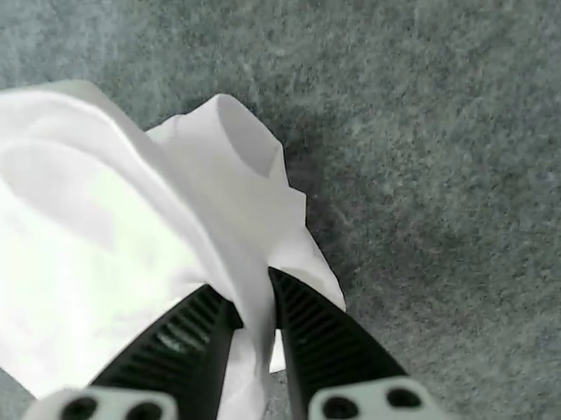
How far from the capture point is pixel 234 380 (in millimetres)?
122

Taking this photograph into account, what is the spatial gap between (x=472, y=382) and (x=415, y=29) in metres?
0.183

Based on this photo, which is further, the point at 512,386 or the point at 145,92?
the point at 512,386

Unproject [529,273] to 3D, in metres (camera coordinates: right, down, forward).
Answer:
(0.121, 0.032, 0.188)

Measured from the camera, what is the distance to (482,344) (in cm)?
20.5

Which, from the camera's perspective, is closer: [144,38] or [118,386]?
[118,386]

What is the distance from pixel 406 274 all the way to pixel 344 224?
4.0 cm

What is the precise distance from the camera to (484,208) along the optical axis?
0.175m

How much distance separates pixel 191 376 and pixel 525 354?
0.653 ft

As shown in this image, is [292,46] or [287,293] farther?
[292,46]

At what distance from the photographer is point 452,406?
22.3 cm

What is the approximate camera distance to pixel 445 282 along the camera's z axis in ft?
0.625

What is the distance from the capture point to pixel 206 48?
0.500ft

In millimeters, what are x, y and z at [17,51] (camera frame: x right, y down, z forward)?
(-98, -60, 154)

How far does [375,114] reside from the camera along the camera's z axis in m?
0.160

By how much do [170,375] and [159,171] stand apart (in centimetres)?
5.5

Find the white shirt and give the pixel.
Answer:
[131,211]

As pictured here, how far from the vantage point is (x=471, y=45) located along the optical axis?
0.491ft
